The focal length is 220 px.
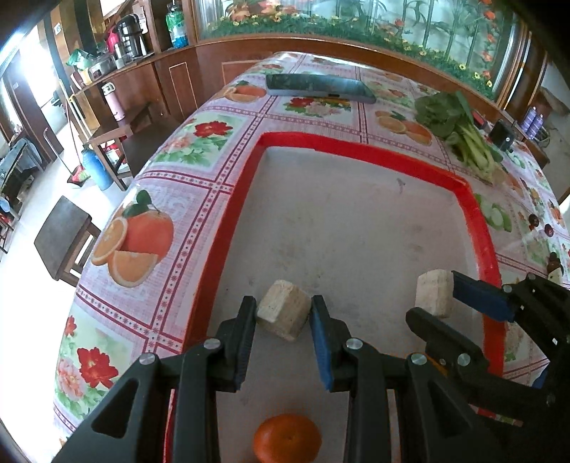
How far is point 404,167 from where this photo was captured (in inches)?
6.37

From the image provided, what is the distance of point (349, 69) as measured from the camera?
32.6 cm

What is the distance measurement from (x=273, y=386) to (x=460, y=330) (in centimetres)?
14.0

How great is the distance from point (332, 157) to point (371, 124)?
0.119 metres

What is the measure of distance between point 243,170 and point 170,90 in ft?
4.173

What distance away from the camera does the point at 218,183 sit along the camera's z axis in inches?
6.70

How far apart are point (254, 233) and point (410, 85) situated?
48.6cm

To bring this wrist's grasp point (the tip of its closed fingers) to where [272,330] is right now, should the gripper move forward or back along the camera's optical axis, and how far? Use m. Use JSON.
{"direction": "back", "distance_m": 0.024}

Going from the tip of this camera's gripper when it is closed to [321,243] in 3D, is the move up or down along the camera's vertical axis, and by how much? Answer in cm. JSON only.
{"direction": "up", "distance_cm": 3.6}

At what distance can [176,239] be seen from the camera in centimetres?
14.4

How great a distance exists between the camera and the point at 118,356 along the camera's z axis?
0.336 feet

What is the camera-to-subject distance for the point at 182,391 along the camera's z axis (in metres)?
0.051

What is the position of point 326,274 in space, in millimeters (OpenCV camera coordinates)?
(28, 18, 137)

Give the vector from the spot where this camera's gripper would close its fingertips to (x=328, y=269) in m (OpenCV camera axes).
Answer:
(0.030, -0.020, 0.008)

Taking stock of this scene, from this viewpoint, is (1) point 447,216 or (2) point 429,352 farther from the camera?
(1) point 447,216

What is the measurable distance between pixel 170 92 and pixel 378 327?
139.5 centimetres

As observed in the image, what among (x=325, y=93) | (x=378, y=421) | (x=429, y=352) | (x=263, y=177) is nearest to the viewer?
(x=378, y=421)

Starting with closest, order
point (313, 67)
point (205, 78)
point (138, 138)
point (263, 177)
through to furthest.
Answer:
point (263, 177) < point (313, 67) < point (138, 138) < point (205, 78)

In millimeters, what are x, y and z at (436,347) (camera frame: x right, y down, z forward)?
(79, 51, 82)

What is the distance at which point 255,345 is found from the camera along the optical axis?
0.117 meters

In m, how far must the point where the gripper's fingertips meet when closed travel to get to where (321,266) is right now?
0.035

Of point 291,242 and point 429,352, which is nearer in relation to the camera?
point 429,352

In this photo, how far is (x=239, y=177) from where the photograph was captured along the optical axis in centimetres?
13.8

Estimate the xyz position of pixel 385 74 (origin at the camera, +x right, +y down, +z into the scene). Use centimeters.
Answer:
(23.0, -38.1, 33.4)

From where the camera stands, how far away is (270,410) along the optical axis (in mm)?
98

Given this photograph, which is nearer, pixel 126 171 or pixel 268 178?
pixel 268 178

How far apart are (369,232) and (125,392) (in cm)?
16.8
